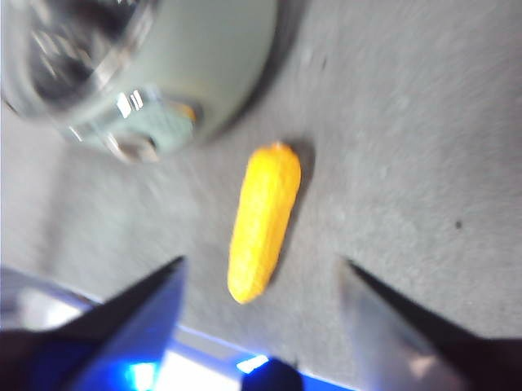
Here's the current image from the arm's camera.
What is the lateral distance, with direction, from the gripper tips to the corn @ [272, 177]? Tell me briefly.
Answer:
From here, 0.004 m to the right.
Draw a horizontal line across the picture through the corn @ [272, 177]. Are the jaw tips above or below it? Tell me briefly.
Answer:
In the picture, the jaw tips are below the corn @ [272, 177].
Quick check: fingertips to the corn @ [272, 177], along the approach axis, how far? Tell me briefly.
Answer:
About 0.166 m.
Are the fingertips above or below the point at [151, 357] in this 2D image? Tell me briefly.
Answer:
In the 2D image, the fingertips are above the point at [151, 357].
